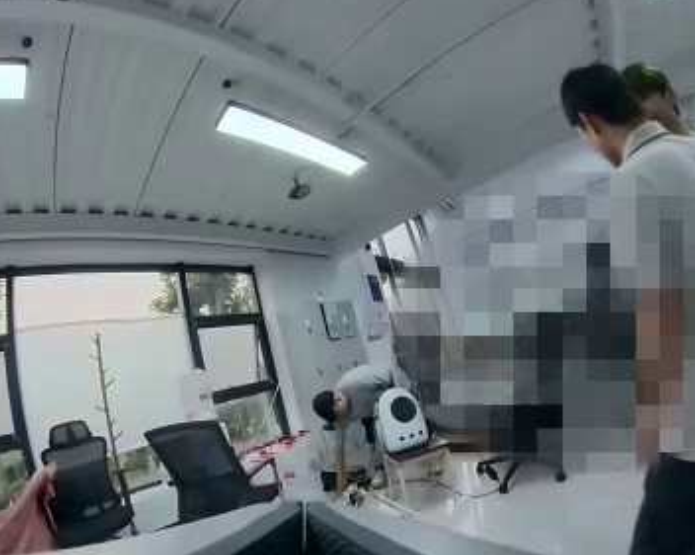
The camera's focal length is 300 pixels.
(1) how far away is the spot at pixel column 202, row 247 from the camera in this shot
Use centimetres. No need to be exact.
Solution: approximately 315 cm
(2) Let me know whether the spot at pixel column 58, row 253 is farther from the camera than 90 cm.
Solution: yes
(3) Guess how far the spot at pixel column 202, row 488 is from the lens. Use centimetres. No need to be exact.
Solution: approximately 118 cm
(4) Is the spot at pixel column 370, row 328 more in the foreground than the spot at pixel column 411, row 117?
Solution: no
(5) How do the spot at pixel column 386, row 303 and the spot at pixel column 320, row 196 compare, which is closer to the camera?
Solution: the spot at pixel column 320, row 196
(6) Quick check: how far is the spot at pixel column 202, row 488 from the spot at pixel column 386, row 303 in centimetres? No need to be exact.
Solution: approximately 430 cm
